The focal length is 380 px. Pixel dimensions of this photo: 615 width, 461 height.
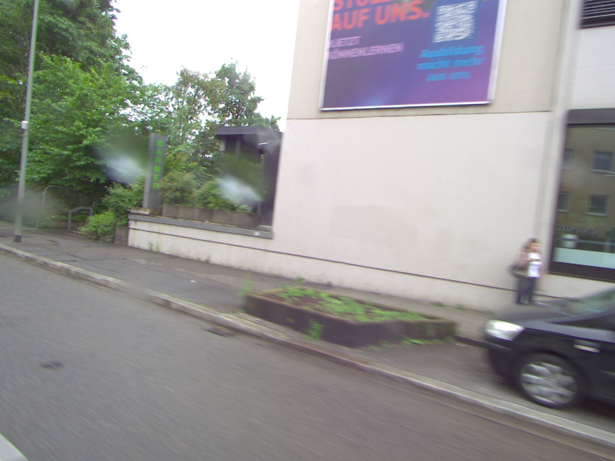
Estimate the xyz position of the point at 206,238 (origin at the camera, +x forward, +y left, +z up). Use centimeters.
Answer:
(1164, 305, -25)

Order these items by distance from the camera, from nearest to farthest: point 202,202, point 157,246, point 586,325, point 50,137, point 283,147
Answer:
point 586,325
point 283,147
point 202,202
point 157,246
point 50,137

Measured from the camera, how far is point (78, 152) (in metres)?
16.7

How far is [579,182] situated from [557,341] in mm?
10749

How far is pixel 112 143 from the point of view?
1798cm

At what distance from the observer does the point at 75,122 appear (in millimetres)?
17262

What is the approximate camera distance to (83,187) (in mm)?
17354

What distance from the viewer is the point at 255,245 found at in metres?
10.7

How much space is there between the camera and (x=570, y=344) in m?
3.63

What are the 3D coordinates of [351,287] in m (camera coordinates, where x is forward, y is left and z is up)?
(9.18, -1.07, -1.34)

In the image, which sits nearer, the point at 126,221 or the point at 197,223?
the point at 197,223

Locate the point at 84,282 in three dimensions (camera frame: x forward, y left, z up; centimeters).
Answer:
(796, 455, -103)

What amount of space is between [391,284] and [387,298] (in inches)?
13.6

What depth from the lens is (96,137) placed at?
54.9 feet

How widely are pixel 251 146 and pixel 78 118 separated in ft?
26.8

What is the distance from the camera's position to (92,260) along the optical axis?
9.99 metres

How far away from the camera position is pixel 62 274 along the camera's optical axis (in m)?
8.49

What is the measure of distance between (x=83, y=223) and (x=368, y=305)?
51.1 feet

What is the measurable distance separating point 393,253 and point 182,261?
20.8 feet

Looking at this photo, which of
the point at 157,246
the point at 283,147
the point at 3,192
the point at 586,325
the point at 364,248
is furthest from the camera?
the point at 3,192

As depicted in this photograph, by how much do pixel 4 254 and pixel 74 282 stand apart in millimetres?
4170

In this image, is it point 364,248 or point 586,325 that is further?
point 364,248

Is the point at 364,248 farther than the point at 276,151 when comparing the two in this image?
No
